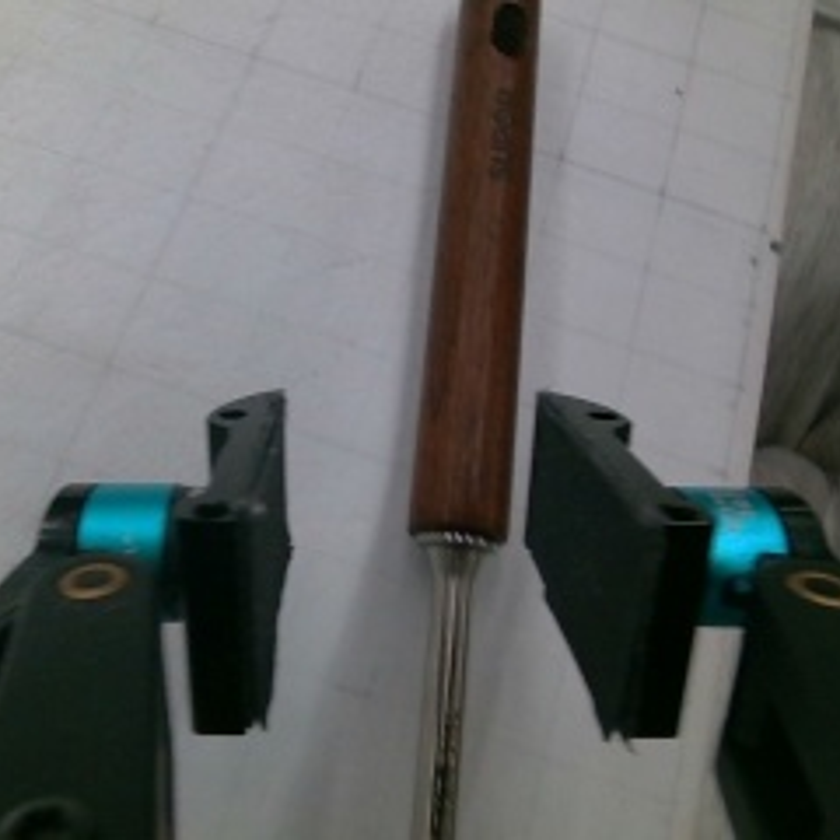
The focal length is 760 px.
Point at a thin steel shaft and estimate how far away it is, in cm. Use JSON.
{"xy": [456, 551], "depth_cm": 12.3}
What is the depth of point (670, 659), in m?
0.071
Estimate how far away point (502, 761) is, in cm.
12.6
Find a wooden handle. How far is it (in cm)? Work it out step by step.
Location: (474, 358)
Endpoints: (436, 264), (523, 272)
Apparent size = sqrt((523 - 436)^2 + (272 - 264)^2) = 87 px
True size: about 1.6 cm
Depth = focal length * true size / apparent size = 760 * 1.6 / 87 = 14.0 cm
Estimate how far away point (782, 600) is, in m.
0.066
